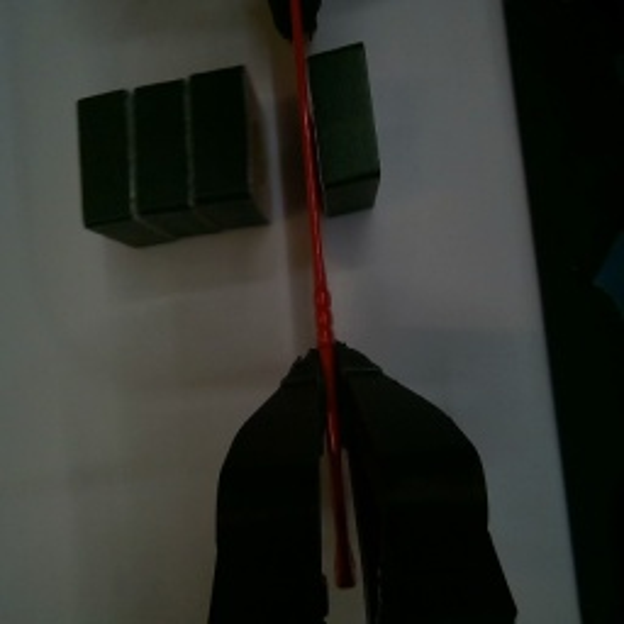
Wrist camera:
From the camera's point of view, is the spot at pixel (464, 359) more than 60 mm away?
Yes
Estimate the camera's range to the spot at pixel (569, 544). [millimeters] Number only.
139
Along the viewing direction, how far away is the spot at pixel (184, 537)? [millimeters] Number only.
151
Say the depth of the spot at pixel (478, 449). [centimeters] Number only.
14
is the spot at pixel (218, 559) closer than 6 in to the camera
Yes
